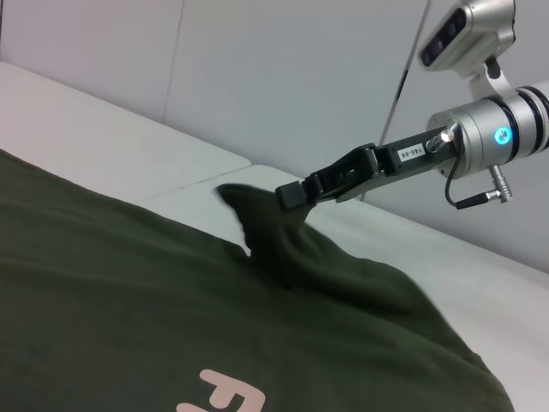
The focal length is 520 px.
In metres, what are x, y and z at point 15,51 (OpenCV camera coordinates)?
(-0.497, -0.310, 1.031)

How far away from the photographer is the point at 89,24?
95.3cm

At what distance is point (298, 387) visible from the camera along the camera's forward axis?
0.357 meters

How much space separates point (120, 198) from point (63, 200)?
67 mm

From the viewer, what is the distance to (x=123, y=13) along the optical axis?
3.023ft

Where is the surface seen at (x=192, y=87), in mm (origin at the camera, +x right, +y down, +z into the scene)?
(-132, -209, 901)

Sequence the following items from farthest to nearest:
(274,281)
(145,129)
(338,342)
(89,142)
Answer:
(145,129) → (89,142) → (274,281) → (338,342)

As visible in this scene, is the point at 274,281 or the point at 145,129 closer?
the point at 274,281

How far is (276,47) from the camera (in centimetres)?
81.9

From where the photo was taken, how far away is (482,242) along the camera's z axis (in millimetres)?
760

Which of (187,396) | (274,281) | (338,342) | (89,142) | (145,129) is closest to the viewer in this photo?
(187,396)

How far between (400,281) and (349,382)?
0.143 metres

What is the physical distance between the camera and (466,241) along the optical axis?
0.768 meters

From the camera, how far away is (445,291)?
0.579 metres

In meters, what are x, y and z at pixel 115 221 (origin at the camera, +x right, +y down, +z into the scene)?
(-0.152, 0.011, 0.516)

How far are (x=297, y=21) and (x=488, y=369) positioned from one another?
56.8cm

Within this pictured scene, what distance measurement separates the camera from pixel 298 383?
14.19 inches

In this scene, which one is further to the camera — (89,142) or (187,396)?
(89,142)

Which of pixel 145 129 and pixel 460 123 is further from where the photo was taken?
pixel 145 129

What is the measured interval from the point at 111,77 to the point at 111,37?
7.0 centimetres

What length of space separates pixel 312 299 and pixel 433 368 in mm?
111

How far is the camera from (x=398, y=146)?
40.1 cm

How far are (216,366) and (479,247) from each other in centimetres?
51.4
